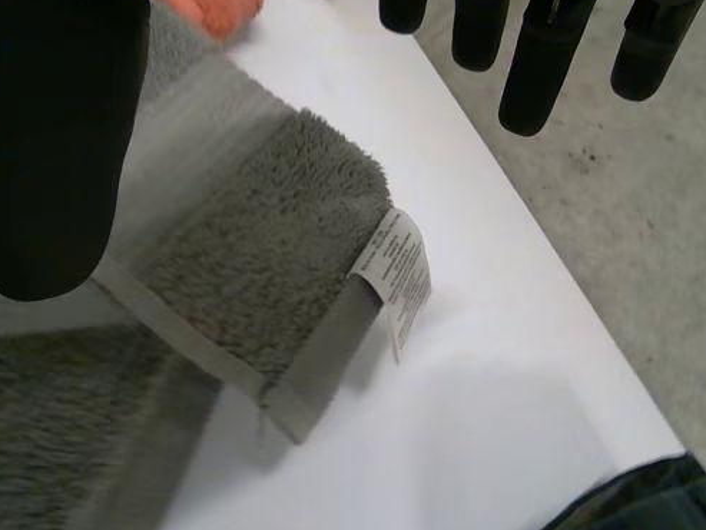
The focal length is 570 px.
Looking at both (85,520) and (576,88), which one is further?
(576,88)

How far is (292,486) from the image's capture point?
0.180 meters

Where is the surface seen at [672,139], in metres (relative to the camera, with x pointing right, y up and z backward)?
(0.280, 0.110, -0.476)

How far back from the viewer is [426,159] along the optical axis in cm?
42.7

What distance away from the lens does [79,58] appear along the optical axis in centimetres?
6.3

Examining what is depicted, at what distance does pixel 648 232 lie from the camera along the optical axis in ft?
1.625

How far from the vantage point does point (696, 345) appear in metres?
0.484

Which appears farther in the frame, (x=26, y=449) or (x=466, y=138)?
(x=466, y=138)

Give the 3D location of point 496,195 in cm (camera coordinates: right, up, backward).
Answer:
(12.8, 6.2, -49.8)

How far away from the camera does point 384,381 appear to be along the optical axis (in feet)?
0.784

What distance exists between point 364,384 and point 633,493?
0.126 m

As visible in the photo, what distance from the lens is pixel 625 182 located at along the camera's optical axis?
502 mm

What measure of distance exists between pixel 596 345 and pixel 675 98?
0.226 metres

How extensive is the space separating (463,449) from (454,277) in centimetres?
11.9

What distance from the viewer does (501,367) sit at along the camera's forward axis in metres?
0.322

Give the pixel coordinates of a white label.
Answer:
(400, 274)

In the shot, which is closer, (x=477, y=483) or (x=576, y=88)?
(x=477, y=483)

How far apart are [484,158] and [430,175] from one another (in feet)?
0.479
